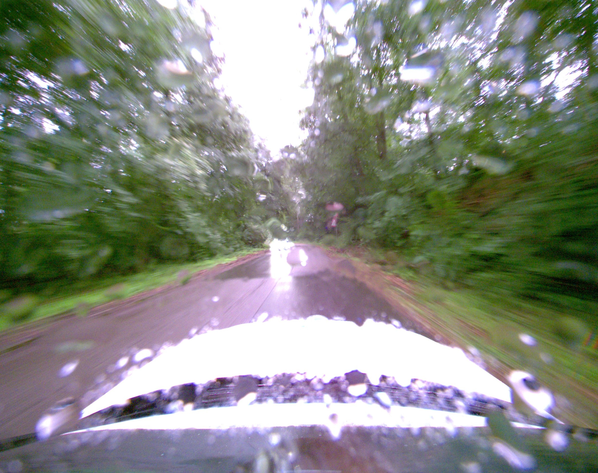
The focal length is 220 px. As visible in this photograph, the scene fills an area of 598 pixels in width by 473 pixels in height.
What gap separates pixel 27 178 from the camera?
5.91 m

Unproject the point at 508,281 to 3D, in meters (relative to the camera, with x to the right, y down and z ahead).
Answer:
(4.79, 1.06, 5.23)

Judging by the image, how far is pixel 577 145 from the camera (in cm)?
428

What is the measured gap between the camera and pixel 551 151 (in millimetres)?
4412

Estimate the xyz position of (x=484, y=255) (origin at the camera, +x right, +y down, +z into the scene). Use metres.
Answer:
(5.59, 0.62, 6.89)

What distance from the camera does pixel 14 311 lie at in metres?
4.69

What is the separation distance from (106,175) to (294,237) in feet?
221

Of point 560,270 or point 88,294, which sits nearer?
point 560,270

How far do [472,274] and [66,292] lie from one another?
1190 centimetres

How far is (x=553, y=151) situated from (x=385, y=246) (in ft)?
34.7

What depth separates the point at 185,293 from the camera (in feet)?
21.4

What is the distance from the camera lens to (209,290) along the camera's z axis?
6706 mm

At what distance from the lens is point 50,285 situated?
7.77m

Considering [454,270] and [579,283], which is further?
[454,270]

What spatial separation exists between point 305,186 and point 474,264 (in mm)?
11092

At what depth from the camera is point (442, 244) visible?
8633 millimetres

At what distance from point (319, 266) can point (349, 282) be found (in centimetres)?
395

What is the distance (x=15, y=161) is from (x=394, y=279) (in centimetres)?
1094

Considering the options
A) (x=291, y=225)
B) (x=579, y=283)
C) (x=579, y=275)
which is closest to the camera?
(x=579, y=283)

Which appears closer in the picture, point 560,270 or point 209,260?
point 560,270

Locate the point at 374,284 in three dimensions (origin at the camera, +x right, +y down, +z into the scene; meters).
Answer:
(2.19, 1.48, 6.84)

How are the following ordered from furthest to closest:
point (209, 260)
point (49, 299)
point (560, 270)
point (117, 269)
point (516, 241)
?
point (209, 260), point (117, 269), point (516, 241), point (49, 299), point (560, 270)

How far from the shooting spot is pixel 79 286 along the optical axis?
781 cm
